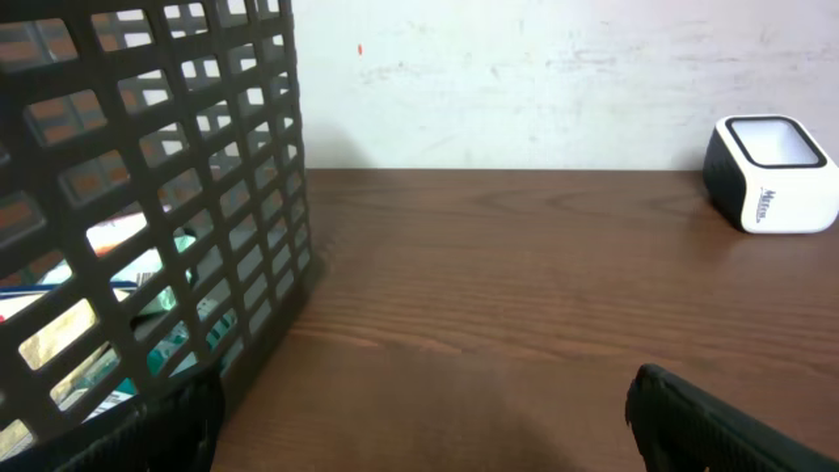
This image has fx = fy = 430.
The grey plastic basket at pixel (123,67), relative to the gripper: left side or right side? Hmm, left.
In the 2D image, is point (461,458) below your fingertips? Yes.
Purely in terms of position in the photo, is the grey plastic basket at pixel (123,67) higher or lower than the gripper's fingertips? The grey plastic basket at pixel (123,67) is higher in the photo.
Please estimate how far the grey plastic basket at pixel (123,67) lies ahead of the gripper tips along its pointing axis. 4.0 in ahead.
